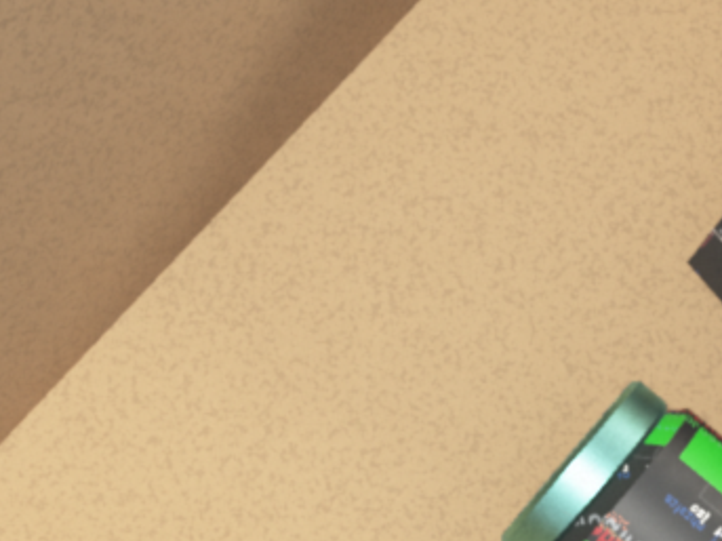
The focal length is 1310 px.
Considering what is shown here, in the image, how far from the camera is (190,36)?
377mm

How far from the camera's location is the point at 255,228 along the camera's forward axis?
0.496m

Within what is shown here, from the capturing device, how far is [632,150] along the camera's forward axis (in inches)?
19.74

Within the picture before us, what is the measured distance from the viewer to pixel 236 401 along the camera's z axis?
478mm

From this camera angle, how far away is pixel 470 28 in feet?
1.696

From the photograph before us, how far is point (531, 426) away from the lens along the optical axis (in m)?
0.473
